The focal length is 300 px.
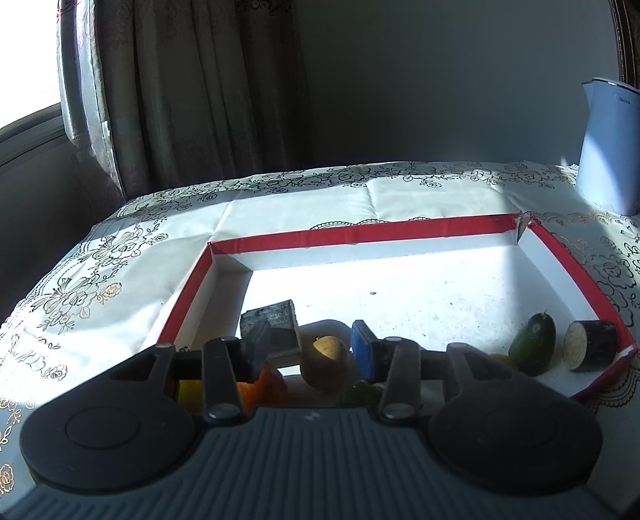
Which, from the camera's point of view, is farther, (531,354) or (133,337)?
(133,337)

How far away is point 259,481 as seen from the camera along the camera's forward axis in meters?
0.040

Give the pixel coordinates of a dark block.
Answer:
(272, 320)

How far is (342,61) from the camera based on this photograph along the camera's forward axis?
100.9 centimetres

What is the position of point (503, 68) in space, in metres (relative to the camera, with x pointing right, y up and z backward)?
(0.757, 0.733, -0.829)

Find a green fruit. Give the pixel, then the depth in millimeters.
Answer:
(534, 348), 136 millimeters

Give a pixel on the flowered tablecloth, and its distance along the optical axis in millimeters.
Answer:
(120, 256), 342 millimeters

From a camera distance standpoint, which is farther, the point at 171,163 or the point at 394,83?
the point at 394,83

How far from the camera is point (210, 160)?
748 millimetres

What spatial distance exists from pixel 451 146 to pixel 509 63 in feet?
1.528

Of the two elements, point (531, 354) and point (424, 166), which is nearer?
point (531, 354)

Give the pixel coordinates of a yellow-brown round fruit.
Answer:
[325, 362]

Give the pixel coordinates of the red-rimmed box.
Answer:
[280,240]

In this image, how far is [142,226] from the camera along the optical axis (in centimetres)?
41.0

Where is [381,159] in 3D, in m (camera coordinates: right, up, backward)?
(0.285, 0.388, -1.166)

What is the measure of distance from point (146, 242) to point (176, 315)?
22.5cm

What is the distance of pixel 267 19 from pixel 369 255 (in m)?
1.074

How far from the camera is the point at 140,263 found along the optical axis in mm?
317

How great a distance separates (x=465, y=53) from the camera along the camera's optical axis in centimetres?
85.0

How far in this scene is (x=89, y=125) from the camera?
49.2cm

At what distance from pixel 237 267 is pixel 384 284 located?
13.4 cm

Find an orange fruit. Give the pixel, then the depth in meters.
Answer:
(264, 386), 0.134 meters

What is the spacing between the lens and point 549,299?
192 mm
